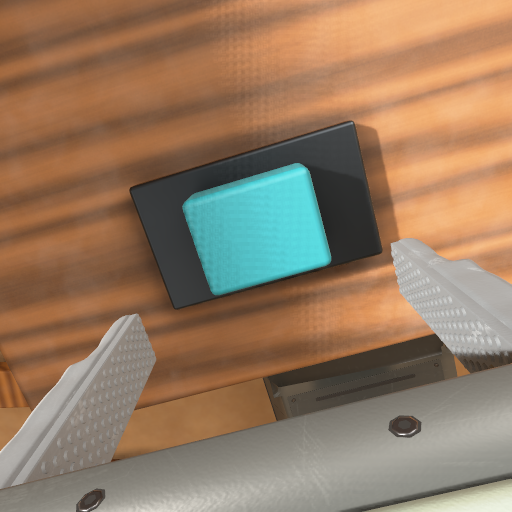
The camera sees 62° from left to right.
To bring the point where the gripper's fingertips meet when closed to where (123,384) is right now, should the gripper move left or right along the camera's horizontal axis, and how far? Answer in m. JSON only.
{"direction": "left", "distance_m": 0.053}

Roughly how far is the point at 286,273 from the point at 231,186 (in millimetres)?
80

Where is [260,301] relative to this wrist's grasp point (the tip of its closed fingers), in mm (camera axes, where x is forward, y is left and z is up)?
(236, 1, -24)

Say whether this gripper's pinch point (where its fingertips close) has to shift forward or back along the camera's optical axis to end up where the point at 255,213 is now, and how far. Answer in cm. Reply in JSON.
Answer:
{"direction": "forward", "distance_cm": 13.5}

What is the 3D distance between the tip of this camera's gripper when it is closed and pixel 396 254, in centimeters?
5.7

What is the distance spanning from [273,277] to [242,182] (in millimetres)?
78

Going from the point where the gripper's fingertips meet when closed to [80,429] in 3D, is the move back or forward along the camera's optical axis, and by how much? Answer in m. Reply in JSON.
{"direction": "back", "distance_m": 0.064}

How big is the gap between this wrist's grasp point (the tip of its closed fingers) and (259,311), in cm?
24.1

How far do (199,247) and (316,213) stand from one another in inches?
3.65

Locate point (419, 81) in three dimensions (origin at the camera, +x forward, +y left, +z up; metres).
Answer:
(0.363, -0.139, 0.148)

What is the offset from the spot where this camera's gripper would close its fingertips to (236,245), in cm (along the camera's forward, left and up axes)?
(14.2, 2.0, 2.9)

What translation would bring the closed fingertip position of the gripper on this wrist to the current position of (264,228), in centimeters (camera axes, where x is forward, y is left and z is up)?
(13.9, -0.1, 4.1)

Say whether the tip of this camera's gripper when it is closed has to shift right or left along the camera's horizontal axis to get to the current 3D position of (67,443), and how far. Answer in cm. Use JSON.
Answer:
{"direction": "left", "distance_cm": 5.6}

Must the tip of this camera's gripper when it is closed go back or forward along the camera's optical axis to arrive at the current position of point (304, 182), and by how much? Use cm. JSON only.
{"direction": "forward", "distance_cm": 12.9}

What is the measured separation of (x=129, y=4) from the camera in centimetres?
34.8

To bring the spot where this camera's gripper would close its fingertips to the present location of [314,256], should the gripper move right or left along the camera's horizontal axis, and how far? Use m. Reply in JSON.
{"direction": "right", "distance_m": 0.040}

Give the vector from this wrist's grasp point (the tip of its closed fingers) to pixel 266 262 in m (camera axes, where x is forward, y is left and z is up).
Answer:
(0.146, -0.003, 0.016)

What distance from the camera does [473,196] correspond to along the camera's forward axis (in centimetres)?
39.0

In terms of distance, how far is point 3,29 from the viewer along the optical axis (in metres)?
0.354

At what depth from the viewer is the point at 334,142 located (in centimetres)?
35.3
